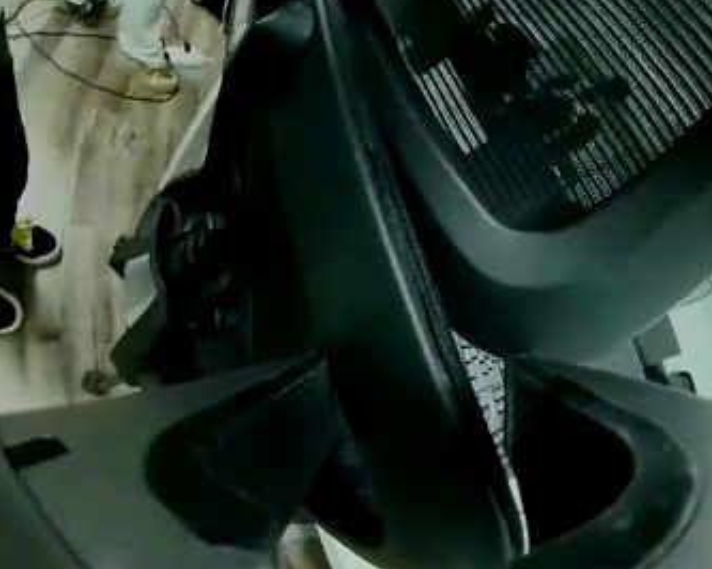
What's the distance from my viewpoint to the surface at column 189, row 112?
Around 116.1 centimeters.
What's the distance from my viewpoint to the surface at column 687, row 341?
Around 224.7 centimeters.
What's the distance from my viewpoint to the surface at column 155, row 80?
Around 102.9 centimeters.
